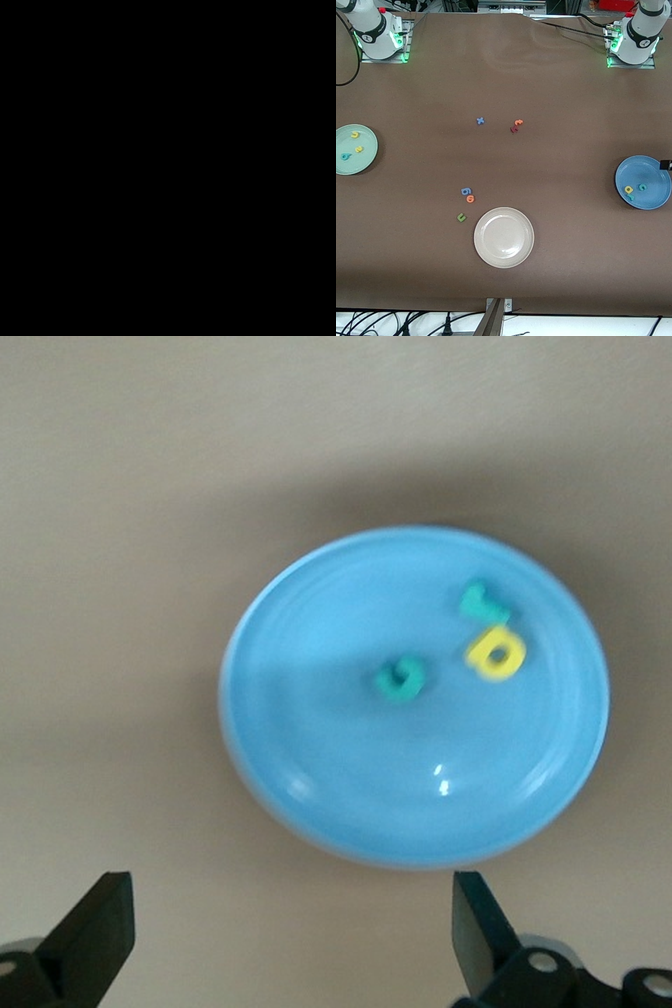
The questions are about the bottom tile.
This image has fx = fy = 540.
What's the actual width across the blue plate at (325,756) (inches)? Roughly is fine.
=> Approximately 8 in
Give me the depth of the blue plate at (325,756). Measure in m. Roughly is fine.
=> Approximately 0.32 m
